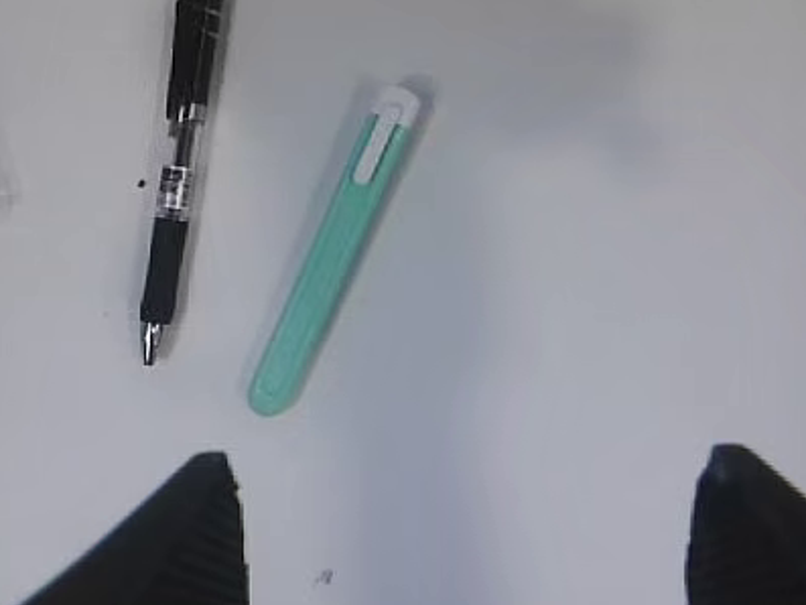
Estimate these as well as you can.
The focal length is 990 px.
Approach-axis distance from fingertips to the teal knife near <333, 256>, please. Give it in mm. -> ~224 millimeters
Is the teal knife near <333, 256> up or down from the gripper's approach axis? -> Down
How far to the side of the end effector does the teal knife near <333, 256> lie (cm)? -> Left: 4.0 centimeters
